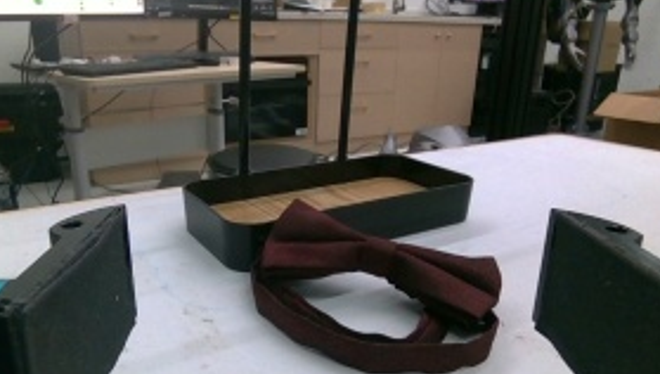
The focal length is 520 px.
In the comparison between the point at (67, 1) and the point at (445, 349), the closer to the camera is the point at (445, 349).
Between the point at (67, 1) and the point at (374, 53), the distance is 1.79 m.
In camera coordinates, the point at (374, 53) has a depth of 2.95 m.
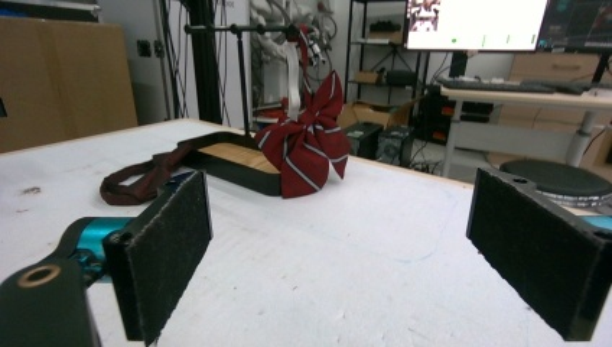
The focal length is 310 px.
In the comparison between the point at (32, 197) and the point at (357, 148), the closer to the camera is the point at (32, 197).
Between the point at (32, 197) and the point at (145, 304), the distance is 0.41 m.
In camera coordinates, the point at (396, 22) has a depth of 2.94 m.
